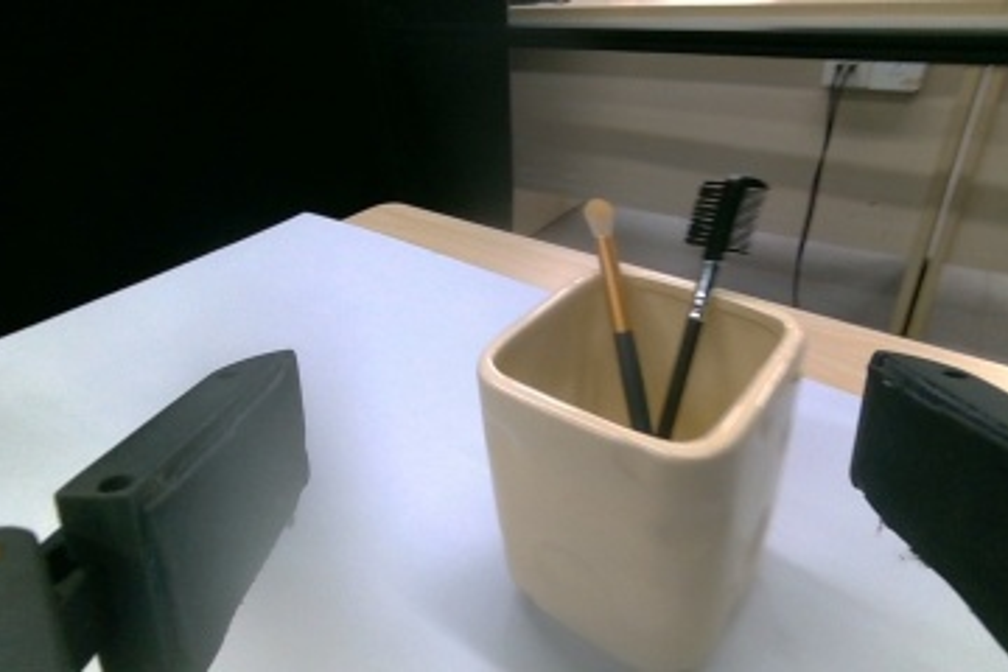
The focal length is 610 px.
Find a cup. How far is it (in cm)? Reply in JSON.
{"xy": [642, 474], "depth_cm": 15.5}
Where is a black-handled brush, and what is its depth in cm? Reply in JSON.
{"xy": [707, 281], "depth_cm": 20.6}
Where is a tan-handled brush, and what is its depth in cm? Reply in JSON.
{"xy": [611, 301], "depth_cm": 22.0}
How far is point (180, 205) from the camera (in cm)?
100.8
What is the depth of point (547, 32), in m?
1.124
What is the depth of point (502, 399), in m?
0.176
